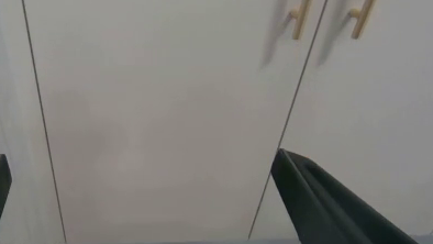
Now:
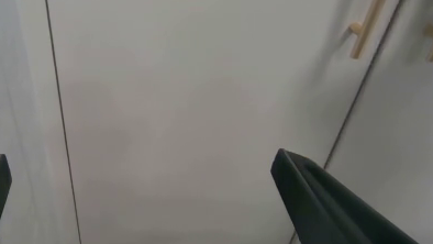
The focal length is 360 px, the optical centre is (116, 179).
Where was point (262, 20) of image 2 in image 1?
[212, 8]
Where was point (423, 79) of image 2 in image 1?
[356, 58]
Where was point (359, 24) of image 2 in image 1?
[297, 9]
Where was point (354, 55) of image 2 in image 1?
[295, 36]
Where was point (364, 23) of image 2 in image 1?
[300, 6]
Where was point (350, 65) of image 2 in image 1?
[293, 46]
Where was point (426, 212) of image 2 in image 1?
[373, 180]
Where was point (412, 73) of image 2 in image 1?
[346, 53]
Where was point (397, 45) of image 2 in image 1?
[331, 28]
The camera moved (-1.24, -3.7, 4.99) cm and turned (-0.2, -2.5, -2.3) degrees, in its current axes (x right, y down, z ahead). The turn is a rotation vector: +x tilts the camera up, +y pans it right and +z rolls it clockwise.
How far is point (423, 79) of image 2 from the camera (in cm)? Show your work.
Same point in image 1: (356, 58)
Lens distortion: too large to triangulate
Estimated depth ≈ 45.7 cm
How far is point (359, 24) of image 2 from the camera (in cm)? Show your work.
Same point in image 1: (297, 9)
Lens distortion: too large to triangulate
Estimated depth ≈ 41.4 cm
